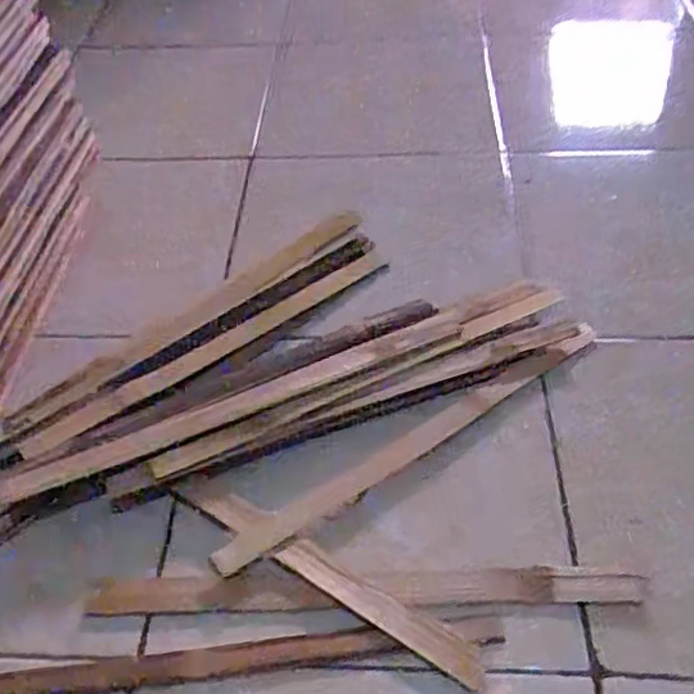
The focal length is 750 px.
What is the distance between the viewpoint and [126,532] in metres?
0.553

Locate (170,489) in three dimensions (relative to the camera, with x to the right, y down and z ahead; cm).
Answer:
(-13.4, 10.8, 56.7)

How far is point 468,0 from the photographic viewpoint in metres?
0.488

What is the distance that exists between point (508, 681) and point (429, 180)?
41.3cm

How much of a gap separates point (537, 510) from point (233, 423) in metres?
0.242

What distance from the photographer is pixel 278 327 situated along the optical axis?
0.671 m

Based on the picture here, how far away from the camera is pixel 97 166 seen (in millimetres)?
685

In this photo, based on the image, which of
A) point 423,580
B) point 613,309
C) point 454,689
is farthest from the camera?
point 613,309

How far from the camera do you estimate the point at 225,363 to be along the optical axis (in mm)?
648

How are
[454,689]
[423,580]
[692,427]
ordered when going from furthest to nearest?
[692,427]
[423,580]
[454,689]

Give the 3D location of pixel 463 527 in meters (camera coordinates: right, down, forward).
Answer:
(0.086, 0.133, 0.554)

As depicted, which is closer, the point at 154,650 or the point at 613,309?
the point at 154,650

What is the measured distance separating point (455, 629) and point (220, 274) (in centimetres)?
43.9

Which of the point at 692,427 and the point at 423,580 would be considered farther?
the point at 692,427

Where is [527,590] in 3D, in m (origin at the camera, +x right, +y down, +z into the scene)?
(0.124, 0.167, 0.514)

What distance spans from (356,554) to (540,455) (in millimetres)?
166

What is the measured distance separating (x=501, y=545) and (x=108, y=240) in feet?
1.572

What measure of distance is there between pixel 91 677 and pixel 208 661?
0.077m

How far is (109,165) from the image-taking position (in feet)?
2.249

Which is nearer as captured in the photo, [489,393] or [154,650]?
[154,650]

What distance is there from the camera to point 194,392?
62.3cm

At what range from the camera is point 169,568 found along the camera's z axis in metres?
0.537

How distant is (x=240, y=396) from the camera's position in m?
0.606
